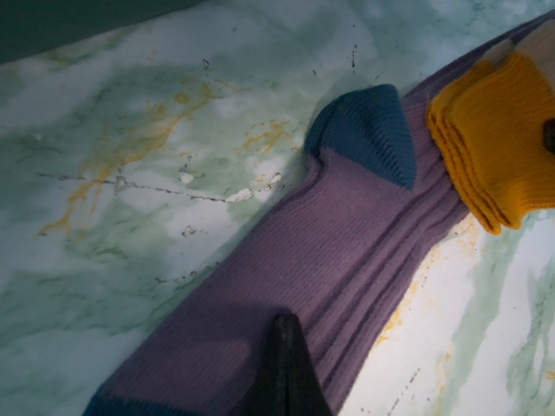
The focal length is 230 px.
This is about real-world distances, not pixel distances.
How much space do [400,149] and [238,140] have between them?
0.239ft

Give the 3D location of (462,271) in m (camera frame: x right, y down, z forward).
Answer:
(0.110, 0.035, 0.138)

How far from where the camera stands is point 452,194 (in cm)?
12.4

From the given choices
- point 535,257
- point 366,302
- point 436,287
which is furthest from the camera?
point 535,257

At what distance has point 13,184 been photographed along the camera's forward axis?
77 mm

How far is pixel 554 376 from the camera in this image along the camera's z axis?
0.16 m

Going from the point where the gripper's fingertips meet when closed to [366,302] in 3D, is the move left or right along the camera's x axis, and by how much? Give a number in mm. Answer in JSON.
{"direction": "right", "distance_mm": 39}

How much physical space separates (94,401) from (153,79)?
0.352ft

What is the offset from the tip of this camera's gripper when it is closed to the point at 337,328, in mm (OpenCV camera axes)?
(25, 4, 7)

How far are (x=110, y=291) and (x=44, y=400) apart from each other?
1.33 inches

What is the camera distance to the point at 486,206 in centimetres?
11.8

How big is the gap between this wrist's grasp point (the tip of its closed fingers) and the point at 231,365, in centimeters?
2.3

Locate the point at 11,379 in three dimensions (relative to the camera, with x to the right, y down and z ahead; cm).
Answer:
(-8.2, 4.9, 7.8)

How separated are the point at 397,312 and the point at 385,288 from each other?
20mm

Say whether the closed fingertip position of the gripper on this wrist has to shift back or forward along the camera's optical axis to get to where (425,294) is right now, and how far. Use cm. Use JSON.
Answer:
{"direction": "forward", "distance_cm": 3.2}

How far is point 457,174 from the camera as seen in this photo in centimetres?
11.9

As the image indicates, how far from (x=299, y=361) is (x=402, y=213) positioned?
8.1cm

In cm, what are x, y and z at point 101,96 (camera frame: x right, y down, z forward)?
(-6.4, -3.8, 8.3)

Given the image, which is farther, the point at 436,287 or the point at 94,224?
the point at 436,287

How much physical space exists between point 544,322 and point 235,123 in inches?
9.40

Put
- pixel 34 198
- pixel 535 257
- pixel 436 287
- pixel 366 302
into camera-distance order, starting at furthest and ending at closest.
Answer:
pixel 535 257, pixel 436 287, pixel 366 302, pixel 34 198

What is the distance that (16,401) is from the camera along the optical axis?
0.08m

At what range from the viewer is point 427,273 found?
12.9 centimetres

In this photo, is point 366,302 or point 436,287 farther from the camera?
point 436,287

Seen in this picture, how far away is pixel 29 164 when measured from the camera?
78 mm

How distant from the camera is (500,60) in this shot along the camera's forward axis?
0.322ft

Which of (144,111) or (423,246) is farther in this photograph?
(423,246)
